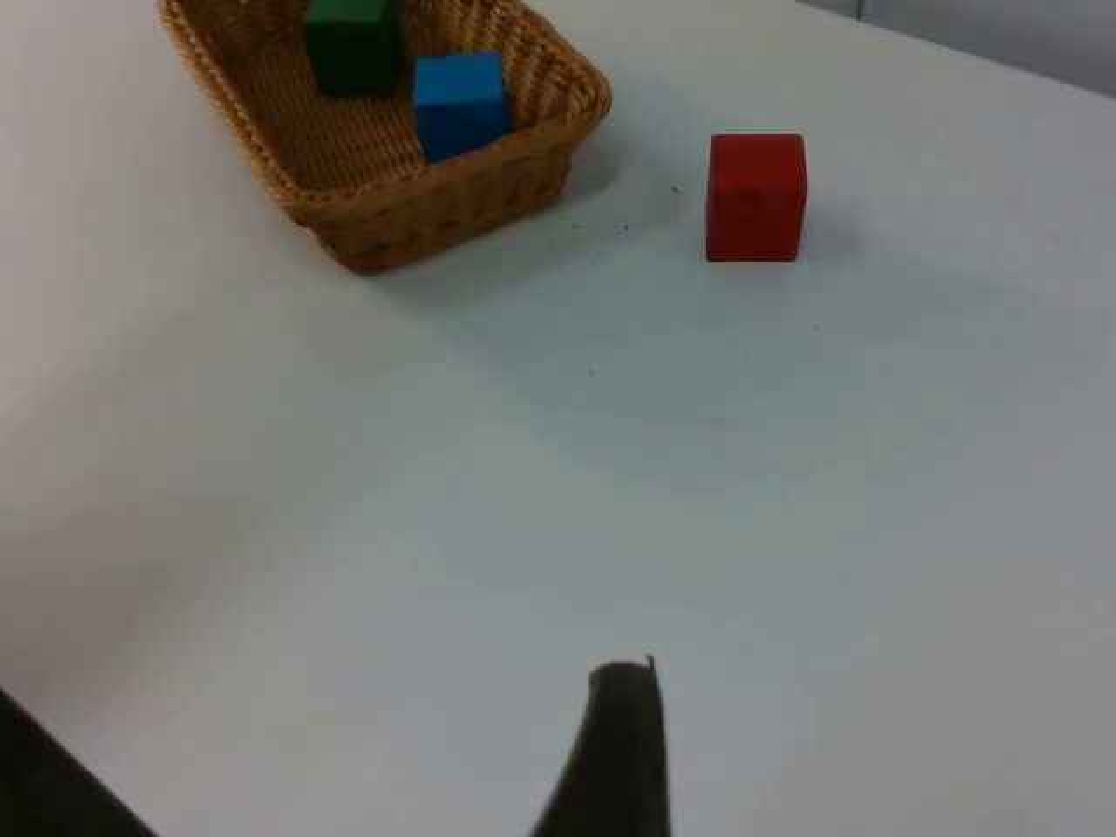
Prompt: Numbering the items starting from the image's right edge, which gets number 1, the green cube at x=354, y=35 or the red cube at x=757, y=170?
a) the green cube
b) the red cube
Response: b

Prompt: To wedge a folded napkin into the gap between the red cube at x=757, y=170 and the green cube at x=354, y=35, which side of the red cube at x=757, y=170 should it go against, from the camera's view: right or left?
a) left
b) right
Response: a

